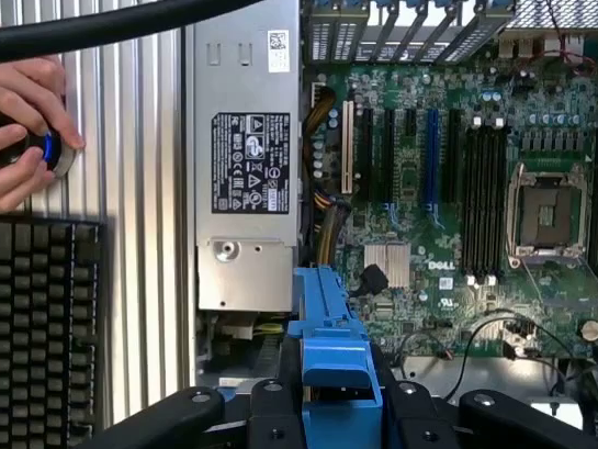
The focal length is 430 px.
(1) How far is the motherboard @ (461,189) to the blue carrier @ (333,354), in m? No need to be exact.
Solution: The 3D distance between the motherboard @ (461,189) and the blue carrier @ (333,354) comes to 0.35 m.
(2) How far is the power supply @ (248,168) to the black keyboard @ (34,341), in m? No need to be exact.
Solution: The 3D distance between the power supply @ (248,168) and the black keyboard @ (34,341) comes to 0.32 m.
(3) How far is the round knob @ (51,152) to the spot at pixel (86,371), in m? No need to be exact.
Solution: The 3D distance between the round knob @ (51,152) and the spot at pixel (86,371) comes to 0.22 m.
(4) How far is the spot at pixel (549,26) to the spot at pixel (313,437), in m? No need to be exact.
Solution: The 3D distance between the spot at pixel (549,26) and the spot at pixel (313,437) comes to 0.41 m.
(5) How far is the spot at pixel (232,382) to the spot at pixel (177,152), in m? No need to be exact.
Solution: The 3D distance between the spot at pixel (232,382) and the spot at pixel (177,152) comes to 0.25 m.
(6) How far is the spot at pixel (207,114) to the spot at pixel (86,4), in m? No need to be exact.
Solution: The 3D distance between the spot at pixel (207,114) and the spot at pixel (86,4) comes to 0.27 m.
